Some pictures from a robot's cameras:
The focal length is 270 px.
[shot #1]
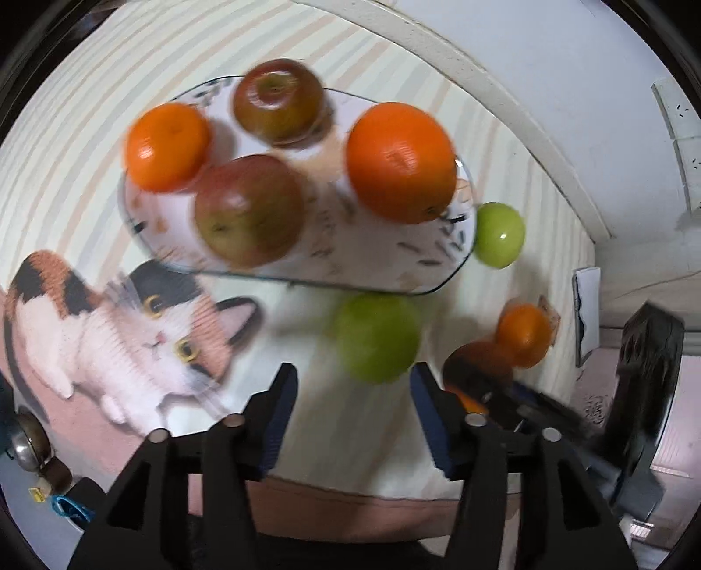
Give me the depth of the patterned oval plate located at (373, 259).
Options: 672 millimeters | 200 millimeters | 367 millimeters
200 millimeters

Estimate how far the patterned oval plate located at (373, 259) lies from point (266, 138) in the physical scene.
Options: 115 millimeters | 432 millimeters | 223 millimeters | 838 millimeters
115 millimeters

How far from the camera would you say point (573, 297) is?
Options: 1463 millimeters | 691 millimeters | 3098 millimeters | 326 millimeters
326 millimeters

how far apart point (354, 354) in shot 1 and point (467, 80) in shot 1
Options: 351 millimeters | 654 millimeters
351 millimeters

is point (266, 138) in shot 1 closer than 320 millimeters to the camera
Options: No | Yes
Yes

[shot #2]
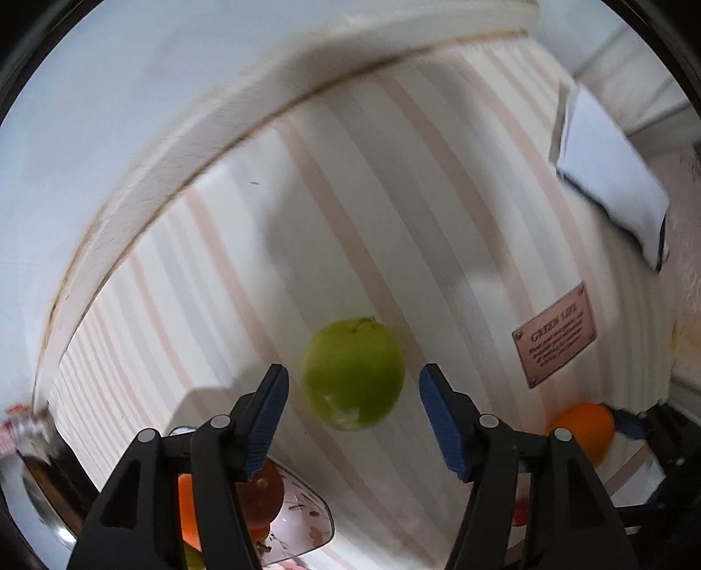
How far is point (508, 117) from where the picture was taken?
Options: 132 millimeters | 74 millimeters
132 millimeters

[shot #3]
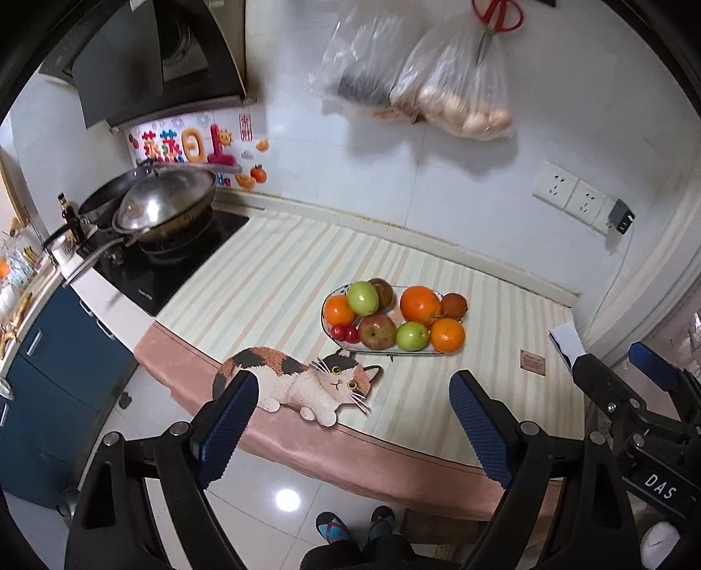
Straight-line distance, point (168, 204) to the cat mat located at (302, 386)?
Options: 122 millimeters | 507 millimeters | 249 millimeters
507 millimeters

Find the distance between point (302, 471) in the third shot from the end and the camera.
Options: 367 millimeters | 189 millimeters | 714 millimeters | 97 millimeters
189 millimeters

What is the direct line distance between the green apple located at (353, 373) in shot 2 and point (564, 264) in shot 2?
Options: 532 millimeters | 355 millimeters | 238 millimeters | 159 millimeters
159 millimeters

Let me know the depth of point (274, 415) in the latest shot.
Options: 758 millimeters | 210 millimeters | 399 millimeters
399 millimeters

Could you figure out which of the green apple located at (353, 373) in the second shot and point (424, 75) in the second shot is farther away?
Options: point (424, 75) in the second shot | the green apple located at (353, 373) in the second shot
point (424, 75) in the second shot

